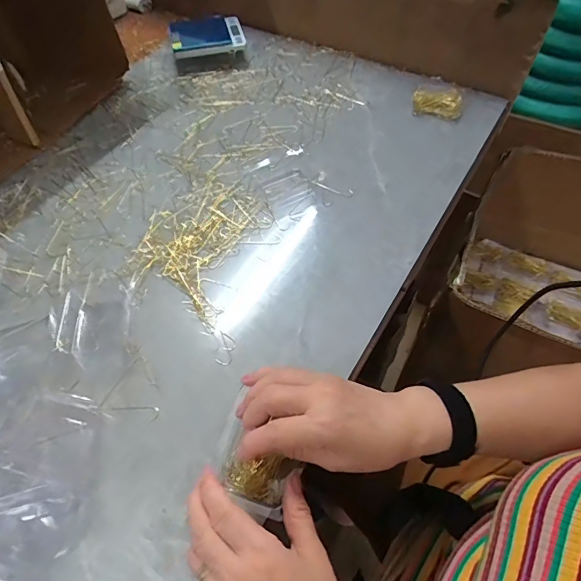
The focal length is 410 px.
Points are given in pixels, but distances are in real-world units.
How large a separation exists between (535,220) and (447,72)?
0.33 meters

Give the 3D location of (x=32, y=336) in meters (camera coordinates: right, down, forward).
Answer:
(-0.273, 0.049, 0.438)

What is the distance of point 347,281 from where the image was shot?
473 mm

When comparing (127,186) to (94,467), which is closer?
(94,467)

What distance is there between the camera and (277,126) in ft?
2.11

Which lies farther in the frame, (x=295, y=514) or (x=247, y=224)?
(x=247, y=224)

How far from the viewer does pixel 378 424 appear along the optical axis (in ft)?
1.00

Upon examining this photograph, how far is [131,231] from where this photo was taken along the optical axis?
20.26 inches

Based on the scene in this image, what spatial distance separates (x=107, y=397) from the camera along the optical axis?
39.5cm

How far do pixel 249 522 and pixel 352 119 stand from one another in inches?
22.85

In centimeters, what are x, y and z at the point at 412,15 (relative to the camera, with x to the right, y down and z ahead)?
(20.0, -44.9, 67.6)

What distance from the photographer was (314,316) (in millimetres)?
438

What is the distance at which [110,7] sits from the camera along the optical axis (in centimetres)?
96.2

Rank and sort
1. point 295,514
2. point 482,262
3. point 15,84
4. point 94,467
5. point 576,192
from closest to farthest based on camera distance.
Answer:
point 295,514, point 94,467, point 15,84, point 576,192, point 482,262

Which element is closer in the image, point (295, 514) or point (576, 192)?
point (295, 514)

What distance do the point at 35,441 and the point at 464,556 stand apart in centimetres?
37.5

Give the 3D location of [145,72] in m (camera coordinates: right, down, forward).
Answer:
(-0.271, -0.407, 0.772)

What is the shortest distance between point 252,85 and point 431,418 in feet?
2.06

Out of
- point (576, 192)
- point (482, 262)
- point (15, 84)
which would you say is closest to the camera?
point (15, 84)

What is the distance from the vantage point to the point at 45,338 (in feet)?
1.43

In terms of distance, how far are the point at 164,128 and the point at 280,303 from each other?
1.256ft

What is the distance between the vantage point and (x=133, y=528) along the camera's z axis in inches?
13.07

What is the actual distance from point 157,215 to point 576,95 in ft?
5.14
